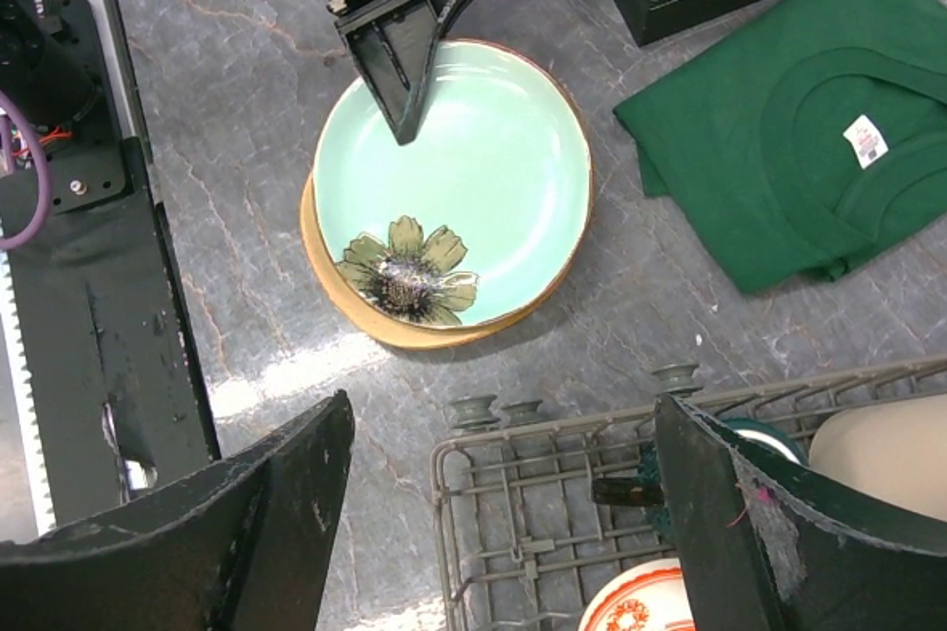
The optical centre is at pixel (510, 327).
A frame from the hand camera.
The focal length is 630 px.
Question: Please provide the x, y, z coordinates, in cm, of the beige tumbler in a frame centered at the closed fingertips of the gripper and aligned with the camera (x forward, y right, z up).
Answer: (16.4, 22.0, -4.5)

